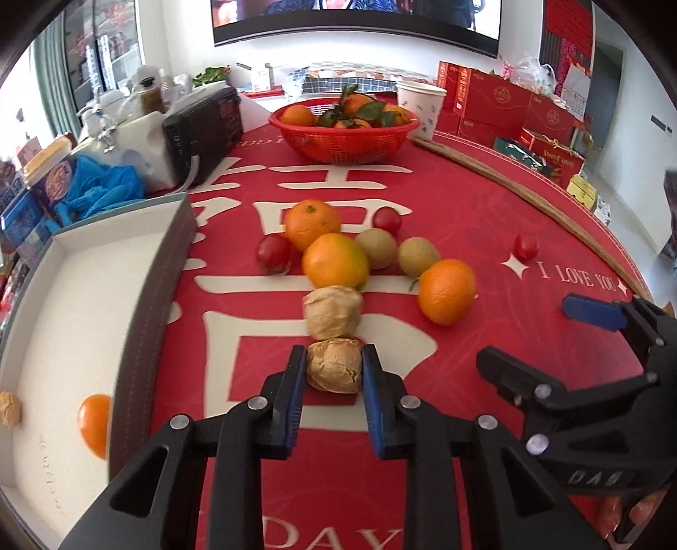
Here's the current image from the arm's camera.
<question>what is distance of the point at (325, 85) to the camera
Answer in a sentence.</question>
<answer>The point at (325, 85) is at a depth of 1.082m.</answer>
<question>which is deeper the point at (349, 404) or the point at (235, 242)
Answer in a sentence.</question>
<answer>Between the point at (349, 404) and the point at (235, 242), the object deeper in the scene is the point at (235, 242).</answer>
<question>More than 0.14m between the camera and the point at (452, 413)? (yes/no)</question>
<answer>No.</answer>
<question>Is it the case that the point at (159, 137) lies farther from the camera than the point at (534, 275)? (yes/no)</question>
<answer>Yes.</answer>
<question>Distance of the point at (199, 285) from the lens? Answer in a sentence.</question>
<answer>The point at (199, 285) sits 0.159m from the camera.</answer>
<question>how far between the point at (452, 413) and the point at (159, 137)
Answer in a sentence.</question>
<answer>A straight line from the point at (452, 413) to the point at (159, 137) would be 0.333m long.</answer>
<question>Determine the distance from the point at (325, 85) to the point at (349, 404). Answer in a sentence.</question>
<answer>Taking depth into account, the point at (325, 85) and the point at (349, 404) are 1.504m apart.</answer>
